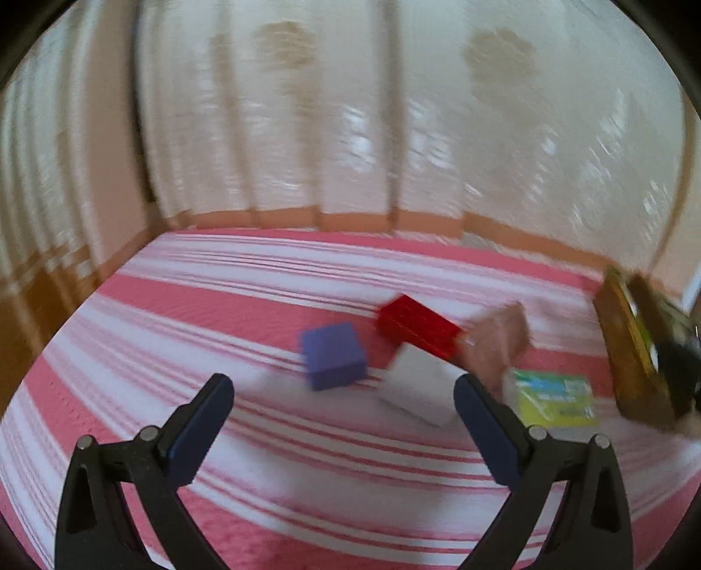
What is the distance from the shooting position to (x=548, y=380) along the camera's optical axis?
0.13 metres

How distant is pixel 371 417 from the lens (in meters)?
0.15

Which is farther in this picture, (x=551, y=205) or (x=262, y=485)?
(x=551, y=205)

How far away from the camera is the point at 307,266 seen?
29.1 cm

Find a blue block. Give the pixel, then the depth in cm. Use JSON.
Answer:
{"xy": [333, 362], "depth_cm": 16.5}

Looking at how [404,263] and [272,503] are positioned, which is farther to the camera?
[404,263]

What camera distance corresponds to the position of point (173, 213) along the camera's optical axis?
384 mm

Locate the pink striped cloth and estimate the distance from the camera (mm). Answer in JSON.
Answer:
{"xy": [219, 307], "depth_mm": 237}

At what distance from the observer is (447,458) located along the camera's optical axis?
12.8 cm

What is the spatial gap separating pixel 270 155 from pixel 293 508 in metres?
0.36

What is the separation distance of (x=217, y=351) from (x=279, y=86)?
0.985ft

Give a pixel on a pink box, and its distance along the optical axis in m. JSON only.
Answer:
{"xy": [500, 342], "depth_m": 0.156}

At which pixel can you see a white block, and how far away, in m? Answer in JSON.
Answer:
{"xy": [421, 390], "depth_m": 0.144}

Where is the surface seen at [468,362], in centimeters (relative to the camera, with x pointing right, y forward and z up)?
(7.7, 14.9, -3.9)

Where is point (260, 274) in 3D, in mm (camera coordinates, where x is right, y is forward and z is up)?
(-89, 279, 27)

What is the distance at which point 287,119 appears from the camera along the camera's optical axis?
0.27m

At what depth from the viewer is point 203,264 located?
0.30 metres

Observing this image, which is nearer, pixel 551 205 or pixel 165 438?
pixel 165 438

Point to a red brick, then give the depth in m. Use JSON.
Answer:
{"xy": [416, 327], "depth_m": 0.185}

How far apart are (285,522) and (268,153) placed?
36.7 centimetres

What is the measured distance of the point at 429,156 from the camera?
25.6 centimetres

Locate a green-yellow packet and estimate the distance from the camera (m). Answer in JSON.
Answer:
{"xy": [554, 399], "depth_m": 0.122}
